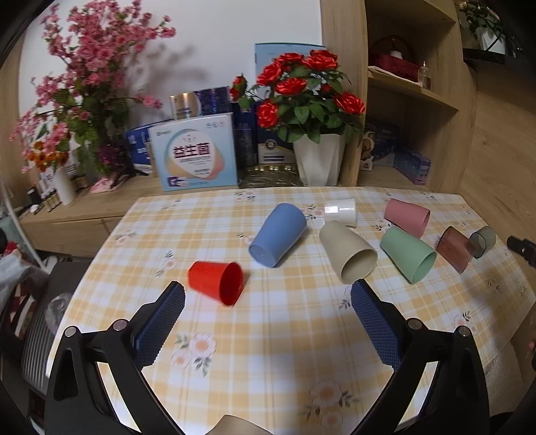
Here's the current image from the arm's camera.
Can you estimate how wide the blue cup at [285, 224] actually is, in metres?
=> 0.060 metres.
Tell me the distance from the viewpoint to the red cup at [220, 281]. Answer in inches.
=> 9.9 inches.
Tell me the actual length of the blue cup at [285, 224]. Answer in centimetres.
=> 11.7 centimetres.
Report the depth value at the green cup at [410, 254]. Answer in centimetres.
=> 27.7 centimetres.
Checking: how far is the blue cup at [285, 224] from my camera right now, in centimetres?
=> 34.4 centimetres.
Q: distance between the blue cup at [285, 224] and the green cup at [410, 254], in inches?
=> 8.7 inches.
